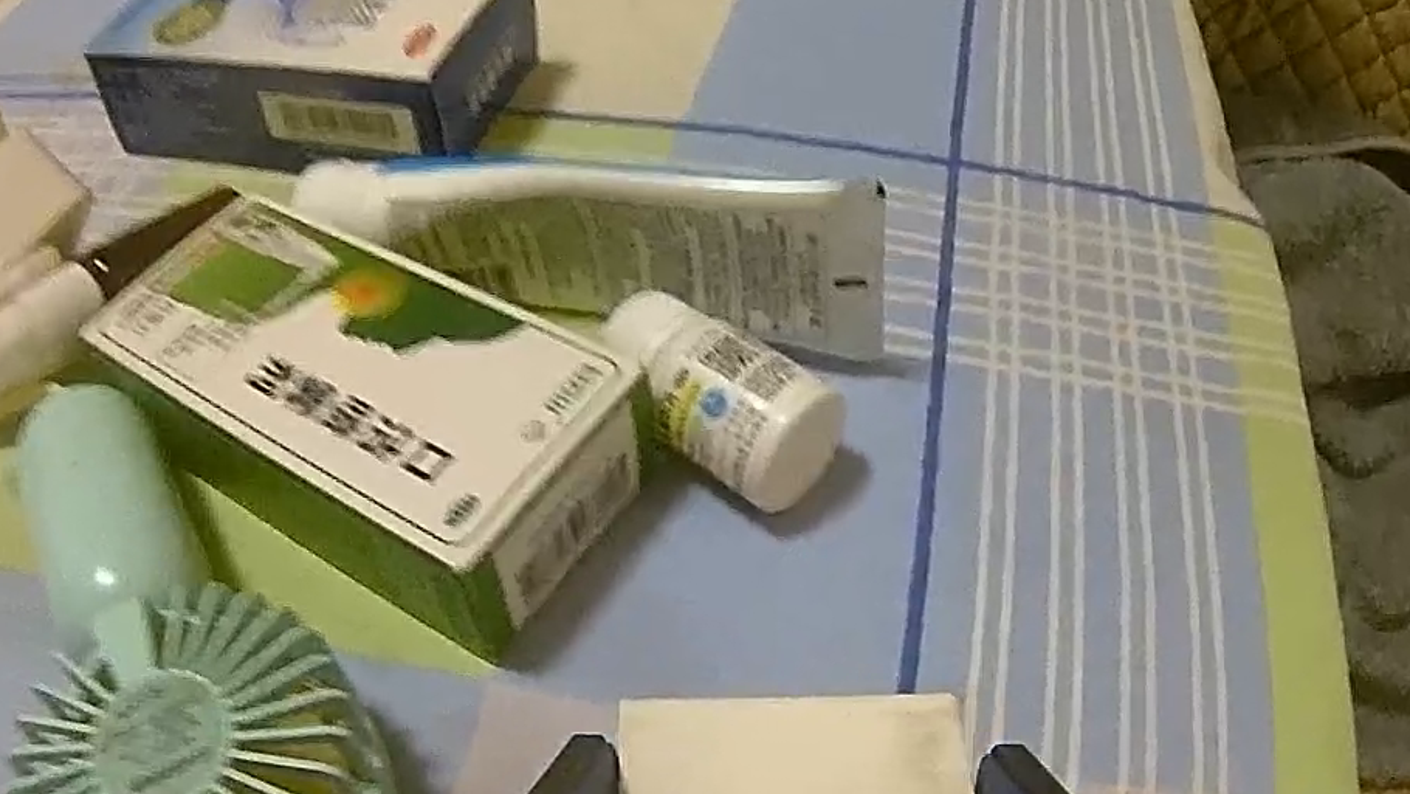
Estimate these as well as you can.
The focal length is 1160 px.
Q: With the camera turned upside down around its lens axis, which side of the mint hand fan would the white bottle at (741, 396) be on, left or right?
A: left
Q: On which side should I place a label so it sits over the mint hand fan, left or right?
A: left
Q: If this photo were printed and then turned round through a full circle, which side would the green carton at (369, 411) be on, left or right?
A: left
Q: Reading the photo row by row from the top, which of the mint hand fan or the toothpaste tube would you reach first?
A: the toothpaste tube
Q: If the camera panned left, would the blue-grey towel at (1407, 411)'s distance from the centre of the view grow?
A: yes
